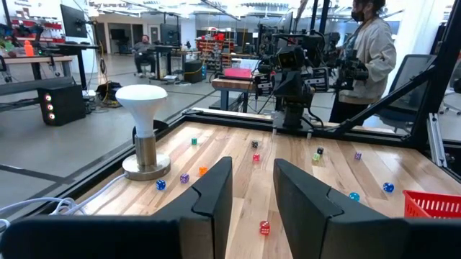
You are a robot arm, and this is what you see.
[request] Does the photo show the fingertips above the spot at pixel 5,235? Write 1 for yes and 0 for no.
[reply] 1
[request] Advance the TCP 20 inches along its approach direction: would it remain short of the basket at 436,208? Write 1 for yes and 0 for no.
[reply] 0
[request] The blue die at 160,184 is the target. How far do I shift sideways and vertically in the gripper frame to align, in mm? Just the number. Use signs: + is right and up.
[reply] -138, -176
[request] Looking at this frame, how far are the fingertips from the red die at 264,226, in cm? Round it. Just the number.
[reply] 26
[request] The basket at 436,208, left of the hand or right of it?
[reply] right
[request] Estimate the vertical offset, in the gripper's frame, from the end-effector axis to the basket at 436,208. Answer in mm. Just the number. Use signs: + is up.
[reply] -186
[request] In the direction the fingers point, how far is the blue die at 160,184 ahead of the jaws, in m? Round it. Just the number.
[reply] 0.26
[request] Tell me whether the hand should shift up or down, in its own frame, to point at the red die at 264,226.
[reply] down
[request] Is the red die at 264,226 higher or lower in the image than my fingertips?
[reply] lower
